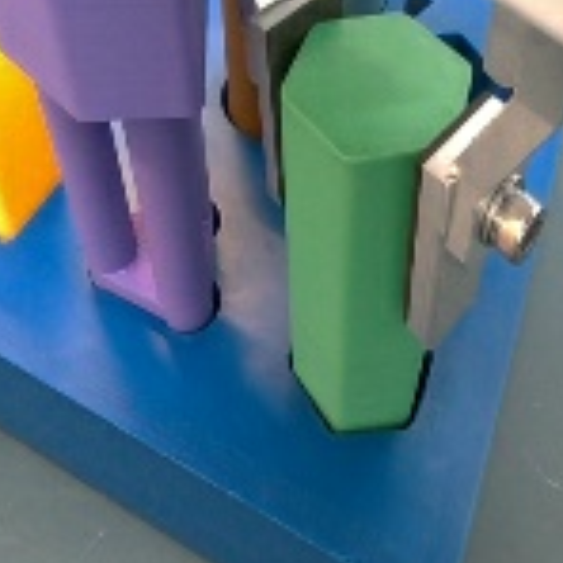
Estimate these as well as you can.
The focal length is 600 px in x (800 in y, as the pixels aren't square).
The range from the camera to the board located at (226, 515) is 16 cm.
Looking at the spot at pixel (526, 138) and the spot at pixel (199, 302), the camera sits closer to the spot at pixel (526, 138).
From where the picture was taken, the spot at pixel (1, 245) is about 20 cm away.
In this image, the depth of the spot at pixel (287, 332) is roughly 18 cm.
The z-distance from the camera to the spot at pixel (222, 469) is 16 cm.
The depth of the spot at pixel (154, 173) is 15 cm.
